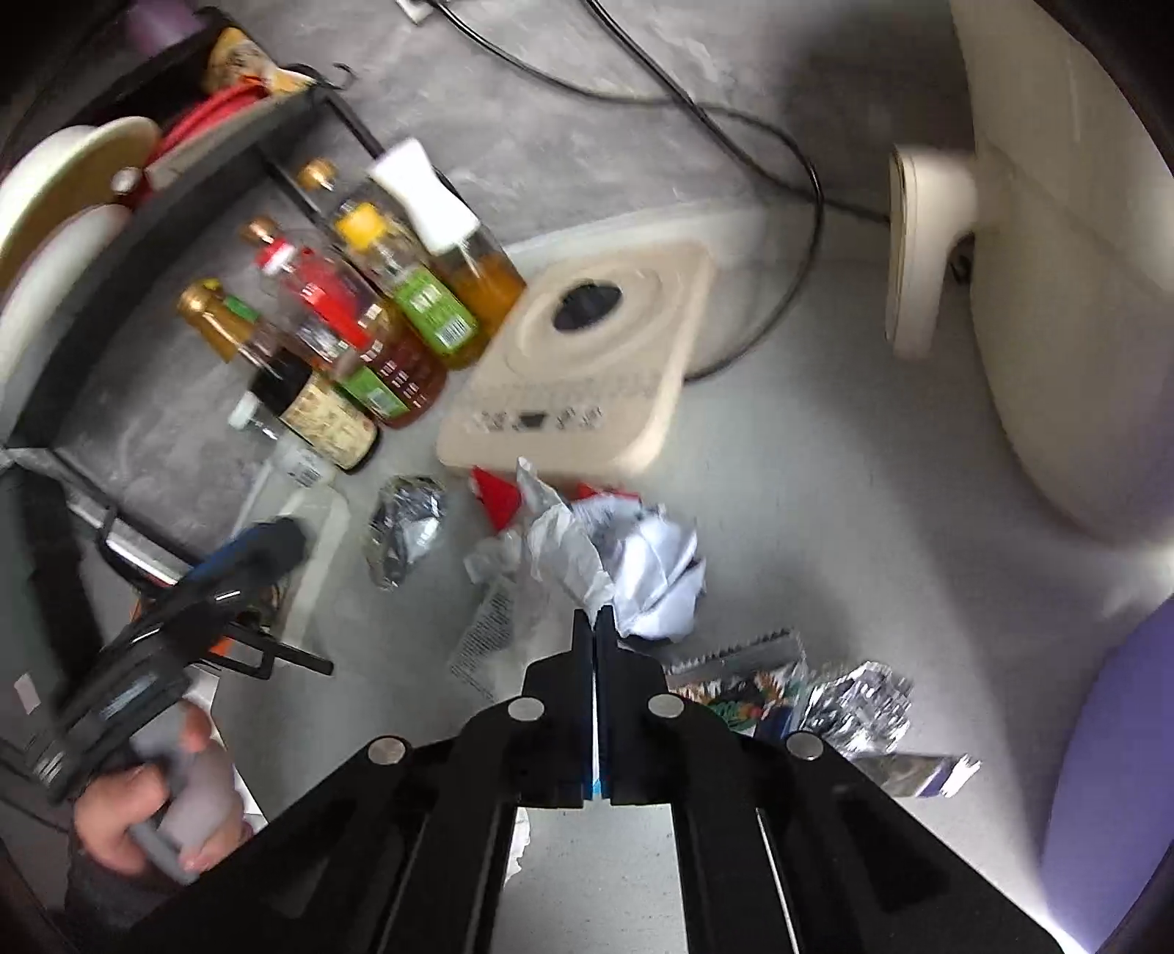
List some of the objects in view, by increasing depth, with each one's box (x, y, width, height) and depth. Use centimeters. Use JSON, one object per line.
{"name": "crumpled silver foil", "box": [798, 661, 115, 97], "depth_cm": 11.8}
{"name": "crumpled silver foil", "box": [365, 476, 81, 113], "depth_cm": 27.3}
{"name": "beige kitchen scale", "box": [437, 242, 279, 238], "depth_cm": 27.5}
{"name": "yellow-capped bottle", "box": [335, 202, 153, 167], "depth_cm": 31.3}
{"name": "red-capped bottle", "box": [245, 218, 202, 211], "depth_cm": 34.1}

